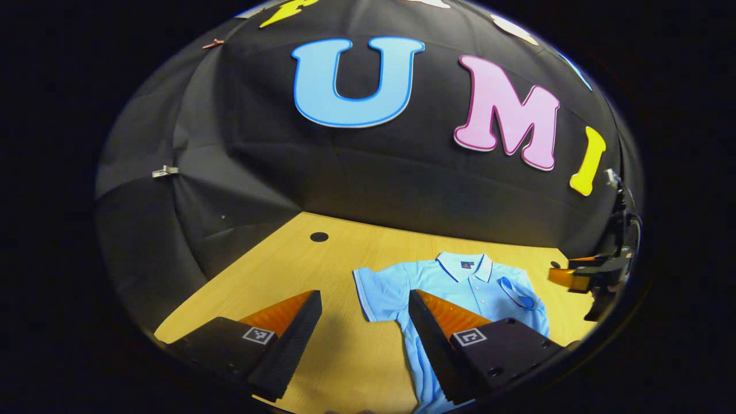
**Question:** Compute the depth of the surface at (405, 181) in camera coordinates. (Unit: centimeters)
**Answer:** I'd estimate 46.0 centimeters.

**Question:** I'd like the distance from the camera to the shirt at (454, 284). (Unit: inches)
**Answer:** About 14.8 inches from the camera.

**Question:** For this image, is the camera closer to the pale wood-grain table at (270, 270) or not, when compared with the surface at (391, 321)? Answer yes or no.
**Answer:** No

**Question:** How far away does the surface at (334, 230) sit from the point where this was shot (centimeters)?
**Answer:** 52.7 centimeters or so.

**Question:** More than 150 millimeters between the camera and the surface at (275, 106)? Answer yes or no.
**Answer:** Yes

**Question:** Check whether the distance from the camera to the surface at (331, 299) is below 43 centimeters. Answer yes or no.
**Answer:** Yes

